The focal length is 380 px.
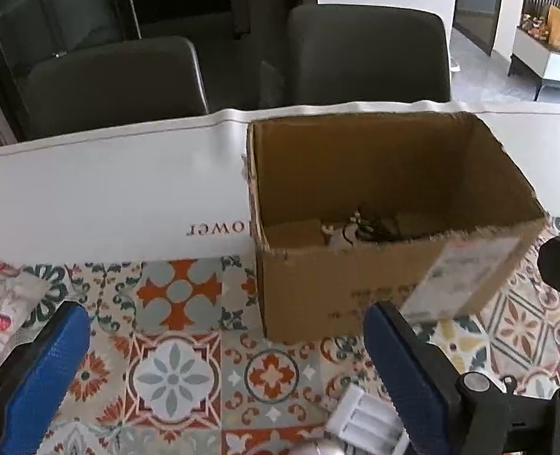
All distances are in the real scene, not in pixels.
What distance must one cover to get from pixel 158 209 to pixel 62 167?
0.723 ft

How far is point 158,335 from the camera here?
1.172 ft

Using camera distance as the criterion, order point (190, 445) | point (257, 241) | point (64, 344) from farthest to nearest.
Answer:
point (190, 445)
point (257, 241)
point (64, 344)

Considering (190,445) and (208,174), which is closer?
(190,445)

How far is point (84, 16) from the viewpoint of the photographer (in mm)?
1219

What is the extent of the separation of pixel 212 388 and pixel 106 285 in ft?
0.578

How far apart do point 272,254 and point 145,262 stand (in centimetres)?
23.8

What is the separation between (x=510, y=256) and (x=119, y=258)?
1.359ft

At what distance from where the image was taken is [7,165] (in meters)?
0.552

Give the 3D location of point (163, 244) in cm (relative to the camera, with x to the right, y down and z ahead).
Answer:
(-13.9, 2.2, 43.7)

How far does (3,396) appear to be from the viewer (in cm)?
5.9

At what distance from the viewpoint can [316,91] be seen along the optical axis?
0.768 m

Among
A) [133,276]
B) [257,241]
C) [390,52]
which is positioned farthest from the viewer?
[390,52]

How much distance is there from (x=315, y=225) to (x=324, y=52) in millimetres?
474

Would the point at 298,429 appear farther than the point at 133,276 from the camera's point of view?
No

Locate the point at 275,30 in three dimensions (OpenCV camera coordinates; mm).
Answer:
(1, -859, 1486)

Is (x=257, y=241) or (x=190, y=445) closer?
(x=257, y=241)

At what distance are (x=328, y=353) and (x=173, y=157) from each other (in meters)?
0.366

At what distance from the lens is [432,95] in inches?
30.30

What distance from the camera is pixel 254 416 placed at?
308 mm

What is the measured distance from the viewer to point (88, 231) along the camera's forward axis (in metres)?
0.449

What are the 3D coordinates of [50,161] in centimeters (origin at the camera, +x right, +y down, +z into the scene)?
(-39.1, -11.1, 55.1)

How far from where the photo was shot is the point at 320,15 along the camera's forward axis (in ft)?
2.286
